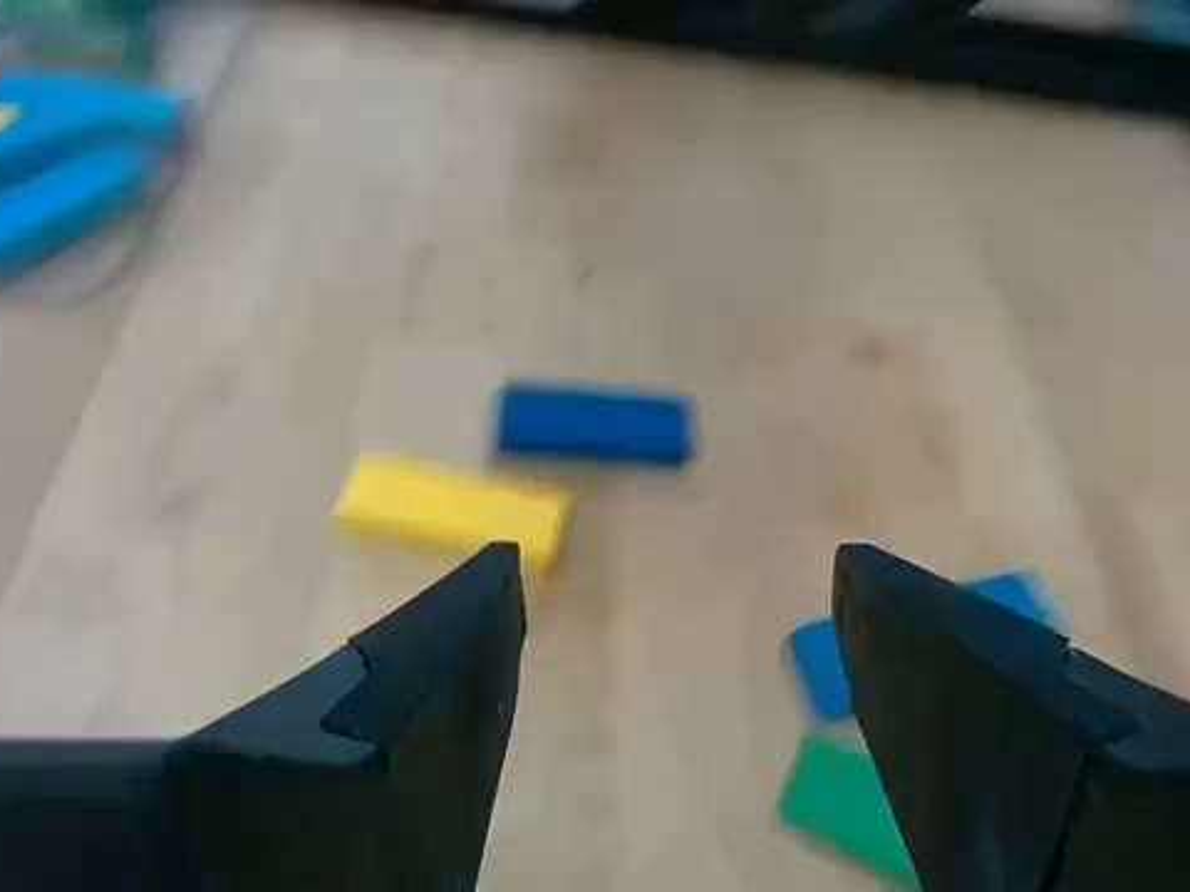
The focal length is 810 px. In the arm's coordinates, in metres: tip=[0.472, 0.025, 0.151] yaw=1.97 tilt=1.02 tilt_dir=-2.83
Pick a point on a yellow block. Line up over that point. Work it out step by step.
Yellow block: at (454, 504)
Going straight down, the gripper lands at: (565, 842)
Error right in the picture ≈ -0.041 m
Error up in the picture ≈ 0.098 m
Picture right, in the arm's axes = (cos(yaw), sin(yaw)) = (cos(1.97), sin(1.97)) = (-0.389, 0.921)
Picture up, in the arm's axes = (-sin(yaw), cos(yaw)) = (-0.921, -0.389)
Move = error right · picture right + error up · picture up = -0.041 · (-0.389, 0.921) + 0.098 · (-0.921, -0.389) = (-0.074, -0.076) m
Target = tip + move = (0.472, 0.025) + (-0.074, -0.076) = (0.398, -0.051) m
Length of the move = √((-0.074)² + (-0.076)²) = 0.106 m
Lined up already (within 0.02 m)? 0.106 ≥ 0.02, so no
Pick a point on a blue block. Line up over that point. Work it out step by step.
Blue block: at (596, 424)
Going straight down, the gripper lands at: (565, 842)
Error right in the picture ≈ 0.005 m
Error up in the picture ≈ 0.135 m
Picture right, in the arm's axes = (cos(yaw), sin(yaw)) = (cos(1.97), sin(1.97)) = (-0.389, 0.921)
Picture up, in the arm's axes = (-sin(yaw), cos(yaw)) = (-0.921, -0.389)
Move = error right · picture right + error up · picture up = 0.005 · (-0.389, 0.921) + 0.135 · (-0.921, -0.389) = (-0.126, -0.048) m
Target = tip + move = (0.472, 0.025) + (-0.126, -0.048) = (0.346, -0.023) m
Length of the move = √((-0.126)² + (-0.048)²) = 0.135 m
Lined up already (within 0.02 m)? 0.135 ≥ 0.02, so no
